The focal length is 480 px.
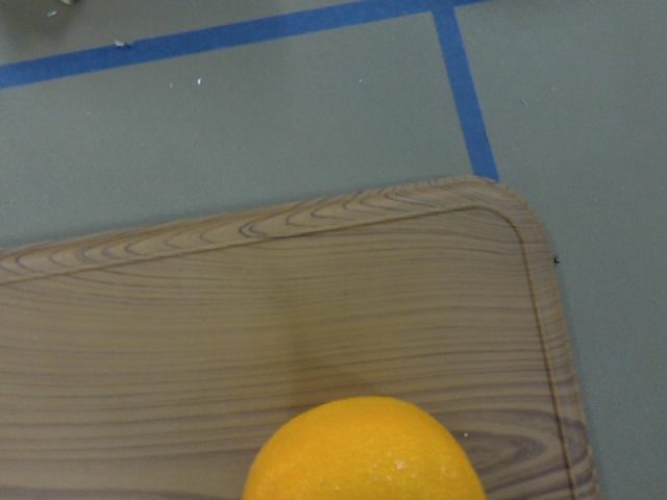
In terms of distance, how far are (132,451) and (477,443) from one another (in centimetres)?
12.9

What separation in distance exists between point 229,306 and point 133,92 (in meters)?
0.100

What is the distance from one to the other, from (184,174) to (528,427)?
170mm

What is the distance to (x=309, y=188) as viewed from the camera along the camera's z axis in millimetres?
202

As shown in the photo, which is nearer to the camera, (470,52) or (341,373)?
(341,373)

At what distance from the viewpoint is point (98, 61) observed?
0.204m

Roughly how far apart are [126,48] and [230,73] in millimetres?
46

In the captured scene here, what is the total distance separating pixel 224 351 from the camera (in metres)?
0.184

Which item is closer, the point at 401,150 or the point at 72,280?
the point at 72,280

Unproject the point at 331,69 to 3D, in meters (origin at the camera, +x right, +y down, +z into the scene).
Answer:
(-0.001, -0.078, 0.207)

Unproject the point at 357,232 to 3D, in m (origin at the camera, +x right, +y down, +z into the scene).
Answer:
(0.010, -0.008, 0.192)

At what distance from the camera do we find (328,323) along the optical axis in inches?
7.36

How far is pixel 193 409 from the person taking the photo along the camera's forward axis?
0.593ft

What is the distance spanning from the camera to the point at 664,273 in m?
0.203

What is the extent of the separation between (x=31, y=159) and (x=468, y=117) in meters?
0.183

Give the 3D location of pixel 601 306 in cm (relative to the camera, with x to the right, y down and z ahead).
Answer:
(11.2, 2.3, 20.1)

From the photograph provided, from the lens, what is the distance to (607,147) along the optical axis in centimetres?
20.7

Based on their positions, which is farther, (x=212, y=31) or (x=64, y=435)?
(x=212, y=31)

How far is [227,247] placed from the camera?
0.618 ft

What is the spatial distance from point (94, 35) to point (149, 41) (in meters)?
0.023

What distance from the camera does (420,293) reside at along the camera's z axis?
19.0cm
